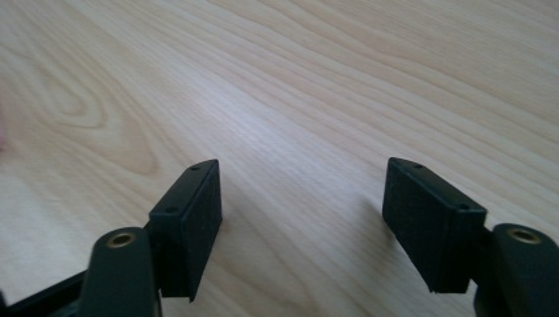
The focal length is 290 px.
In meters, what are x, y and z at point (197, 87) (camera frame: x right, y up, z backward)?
(-0.040, 0.035, -0.142)

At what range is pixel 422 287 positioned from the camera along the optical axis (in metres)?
0.100

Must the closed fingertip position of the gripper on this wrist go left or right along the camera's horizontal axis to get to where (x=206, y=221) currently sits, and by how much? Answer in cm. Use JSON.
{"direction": "left", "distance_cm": 2.8}

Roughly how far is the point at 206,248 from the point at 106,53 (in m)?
0.131

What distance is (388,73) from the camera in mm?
150

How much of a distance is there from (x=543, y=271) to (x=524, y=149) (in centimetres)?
10.3

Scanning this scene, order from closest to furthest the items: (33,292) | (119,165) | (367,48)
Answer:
(33,292) < (119,165) < (367,48)

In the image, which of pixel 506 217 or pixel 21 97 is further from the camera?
pixel 21 97

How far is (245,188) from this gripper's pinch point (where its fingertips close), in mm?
23

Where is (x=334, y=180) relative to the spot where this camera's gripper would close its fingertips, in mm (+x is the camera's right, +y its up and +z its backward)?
(14, -3, -7)

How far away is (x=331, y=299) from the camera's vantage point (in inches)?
3.83

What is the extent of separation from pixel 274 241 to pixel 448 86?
0.119 m

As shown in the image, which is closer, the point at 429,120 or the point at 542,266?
the point at 542,266

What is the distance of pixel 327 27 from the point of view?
6.58 inches

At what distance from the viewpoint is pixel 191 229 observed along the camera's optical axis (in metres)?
0.067

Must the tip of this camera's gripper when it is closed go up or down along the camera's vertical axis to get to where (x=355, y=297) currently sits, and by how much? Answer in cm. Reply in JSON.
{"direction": "down", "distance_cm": 4.1}

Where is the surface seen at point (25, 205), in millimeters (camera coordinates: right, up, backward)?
(-98, -18, -110)

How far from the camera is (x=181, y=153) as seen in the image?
123 millimetres

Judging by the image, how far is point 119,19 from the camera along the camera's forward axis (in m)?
0.166

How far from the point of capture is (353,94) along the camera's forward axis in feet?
0.468

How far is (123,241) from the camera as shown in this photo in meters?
0.063

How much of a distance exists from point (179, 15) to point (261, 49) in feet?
0.188

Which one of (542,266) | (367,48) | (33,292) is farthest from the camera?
(367,48)

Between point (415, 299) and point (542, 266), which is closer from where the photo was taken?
point (542, 266)

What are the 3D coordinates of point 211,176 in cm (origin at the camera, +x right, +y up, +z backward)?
(-2.0, -0.5, -8.4)

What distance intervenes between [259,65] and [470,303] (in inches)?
5.24
